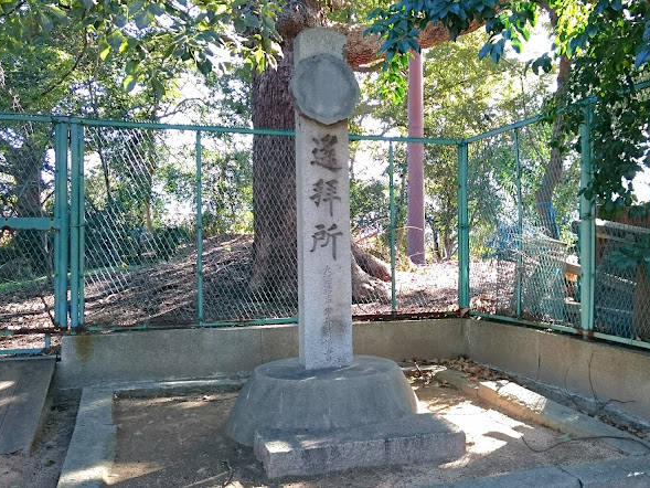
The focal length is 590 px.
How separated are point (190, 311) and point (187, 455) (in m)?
3.02

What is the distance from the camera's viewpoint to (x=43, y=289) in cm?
683

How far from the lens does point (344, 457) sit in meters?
3.96

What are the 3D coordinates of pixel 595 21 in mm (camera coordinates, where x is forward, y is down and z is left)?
(4584, -1718, -2089)

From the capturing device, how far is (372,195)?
864 centimetres

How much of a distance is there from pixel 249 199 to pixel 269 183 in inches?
22.2

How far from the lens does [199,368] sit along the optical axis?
6.37 m

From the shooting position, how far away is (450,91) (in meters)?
20.0

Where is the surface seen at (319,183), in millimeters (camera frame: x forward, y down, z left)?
(4965, -504, 47)

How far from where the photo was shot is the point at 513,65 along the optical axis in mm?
18845

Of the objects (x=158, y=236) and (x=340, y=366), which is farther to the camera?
(x=158, y=236)

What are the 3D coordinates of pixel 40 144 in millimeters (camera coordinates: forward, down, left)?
(6983, -1179, 3361)

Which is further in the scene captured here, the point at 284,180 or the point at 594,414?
the point at 284,180

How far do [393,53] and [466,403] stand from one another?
332 centimetres

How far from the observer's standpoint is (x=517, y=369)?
21.0 ft

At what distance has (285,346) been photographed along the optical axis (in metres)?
6.59

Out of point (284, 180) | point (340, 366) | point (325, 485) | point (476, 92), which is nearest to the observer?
point (325, 485)

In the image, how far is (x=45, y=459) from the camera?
4.40 meters

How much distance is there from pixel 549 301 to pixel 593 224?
1.04 metres

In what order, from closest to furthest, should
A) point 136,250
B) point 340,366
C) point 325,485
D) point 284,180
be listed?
point 325,485, point 340,366, point 136,250, point 284,180

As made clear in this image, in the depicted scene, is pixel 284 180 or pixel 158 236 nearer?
pixel 158 236

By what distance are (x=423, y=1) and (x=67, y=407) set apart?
15.7ft

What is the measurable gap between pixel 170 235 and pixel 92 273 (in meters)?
0.94
